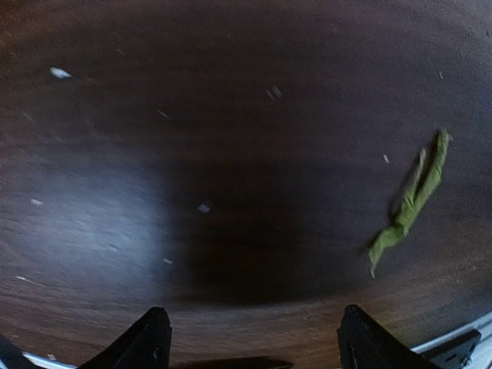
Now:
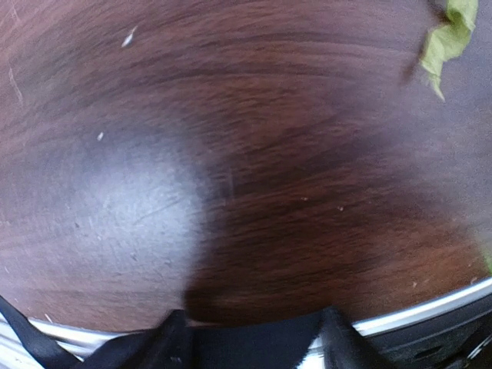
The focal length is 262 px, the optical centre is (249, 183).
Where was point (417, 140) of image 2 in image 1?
[355, 288]
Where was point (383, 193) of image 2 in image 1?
[329, 312]
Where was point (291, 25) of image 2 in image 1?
[307, 228]
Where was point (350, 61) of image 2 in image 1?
[331, 250]
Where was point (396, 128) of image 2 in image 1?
[344, 283]
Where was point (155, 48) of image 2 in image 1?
[225, 222]
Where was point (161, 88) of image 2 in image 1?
[223, 247]
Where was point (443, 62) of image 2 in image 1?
[383, 249]
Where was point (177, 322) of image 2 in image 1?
on the gripper
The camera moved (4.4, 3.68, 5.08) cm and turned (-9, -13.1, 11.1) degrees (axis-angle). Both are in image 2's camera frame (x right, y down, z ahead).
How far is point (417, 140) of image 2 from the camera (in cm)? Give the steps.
Same point in image 1: (355, 288)
Lens distortion: too large to triangulate
Depth ≈ 6.7 cm
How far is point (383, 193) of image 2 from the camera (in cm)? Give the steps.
Same point in image 1: (329, 312)
Lens distortion: too large to triangulate
Depth ≈ 7.3 cm
